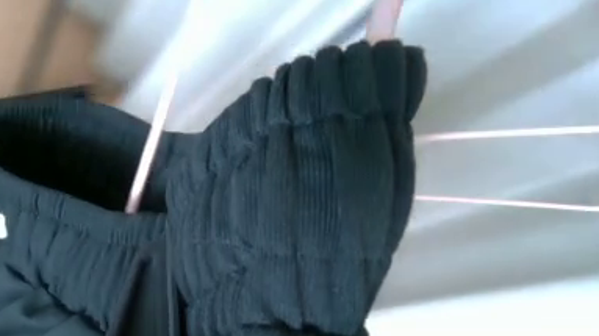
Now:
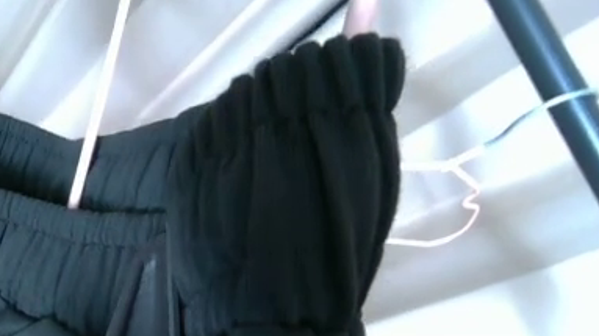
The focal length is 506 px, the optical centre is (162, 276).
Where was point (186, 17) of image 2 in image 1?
out of view
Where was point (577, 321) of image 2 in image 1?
out of view
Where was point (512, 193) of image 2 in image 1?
out of view
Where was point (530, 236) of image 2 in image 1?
out of view
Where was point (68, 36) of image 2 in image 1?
out of view
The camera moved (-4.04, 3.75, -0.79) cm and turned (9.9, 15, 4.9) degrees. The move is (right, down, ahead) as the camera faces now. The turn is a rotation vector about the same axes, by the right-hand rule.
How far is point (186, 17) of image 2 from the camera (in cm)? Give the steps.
Same point in image 1: out of view, so can't triangulate
Estimated depth ≈ 73.2 cm
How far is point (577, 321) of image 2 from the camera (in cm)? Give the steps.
Same point in image 1: out of view, so can't triangulate
Estimated depth ≈ 53.5 cm
